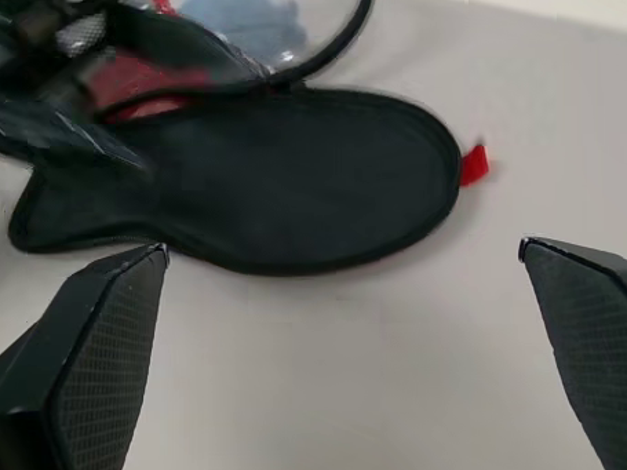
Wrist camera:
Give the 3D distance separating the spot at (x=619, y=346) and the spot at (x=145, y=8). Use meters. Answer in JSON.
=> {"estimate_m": 0.233}
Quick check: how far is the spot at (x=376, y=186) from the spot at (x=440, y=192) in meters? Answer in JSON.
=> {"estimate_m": 0.036}
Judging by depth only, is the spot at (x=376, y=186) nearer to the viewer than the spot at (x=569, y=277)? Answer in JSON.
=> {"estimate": false}
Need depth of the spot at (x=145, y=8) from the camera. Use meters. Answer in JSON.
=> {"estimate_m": 0.239}
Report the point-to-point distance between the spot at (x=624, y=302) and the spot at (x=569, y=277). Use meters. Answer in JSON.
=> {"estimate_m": 0.015}
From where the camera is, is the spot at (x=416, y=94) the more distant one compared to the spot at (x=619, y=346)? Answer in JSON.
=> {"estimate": true}
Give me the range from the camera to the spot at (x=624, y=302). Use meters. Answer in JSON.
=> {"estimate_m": 0.075}
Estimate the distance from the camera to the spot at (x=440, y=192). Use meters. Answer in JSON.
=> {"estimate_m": 0.312}
